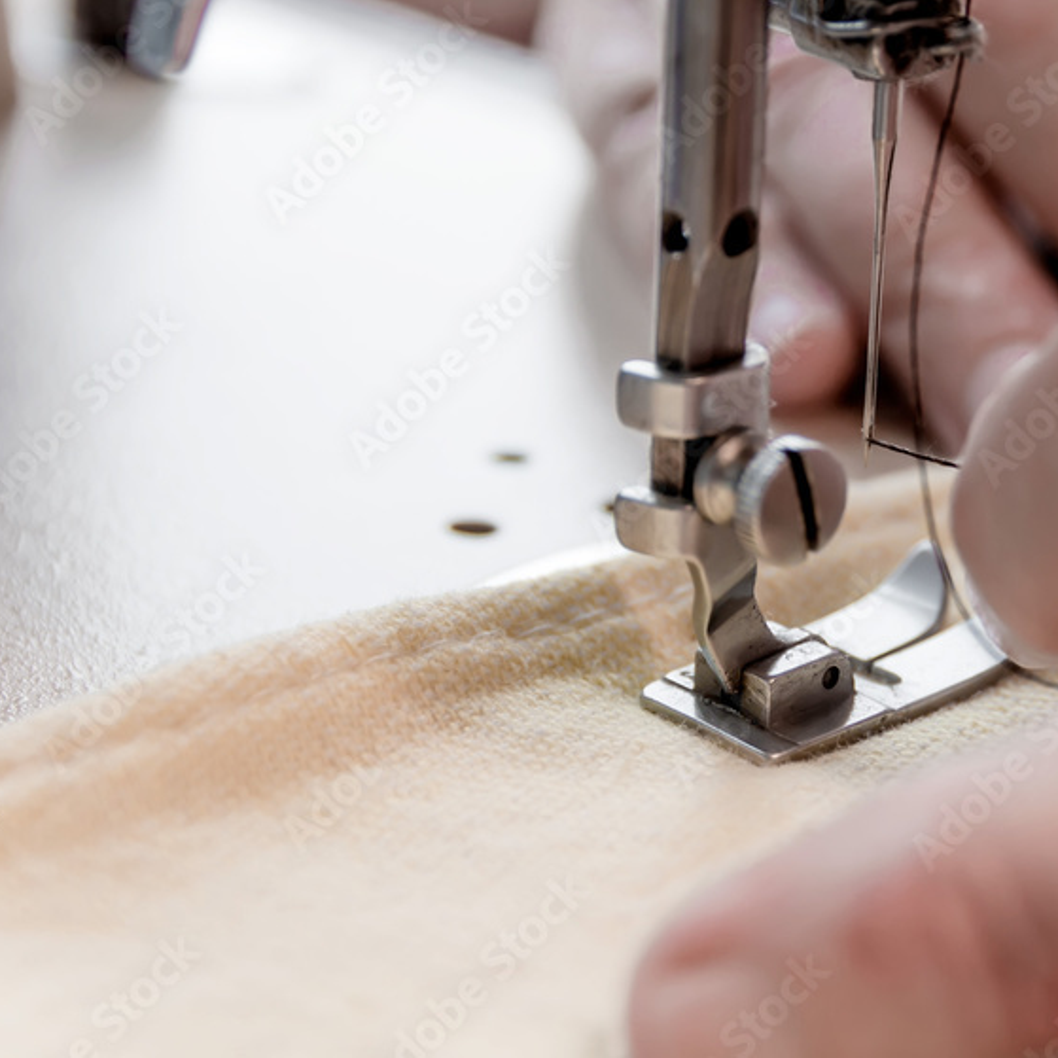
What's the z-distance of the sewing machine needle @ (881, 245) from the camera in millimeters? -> 216
